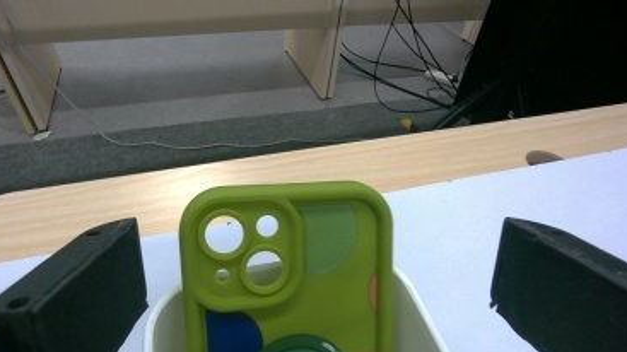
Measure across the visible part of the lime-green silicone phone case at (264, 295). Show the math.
Real span ~ 7.4 cm
Endpoints: (185, 295), (390, 295)
Span in pixels = 390 - 185 = 205 px
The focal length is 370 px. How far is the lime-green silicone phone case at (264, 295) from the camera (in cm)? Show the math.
Distance = focal length * real span / span in pixels = 370 * 7.4 / 205 = 13.4 cm
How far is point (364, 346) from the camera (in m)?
0.14
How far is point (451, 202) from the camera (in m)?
0.32
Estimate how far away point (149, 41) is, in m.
2.02
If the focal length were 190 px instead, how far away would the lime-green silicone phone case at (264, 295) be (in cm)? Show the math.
Distance = focal length * real span / span in pixels = 190 * 7.4 / 205 = 6.9 cm
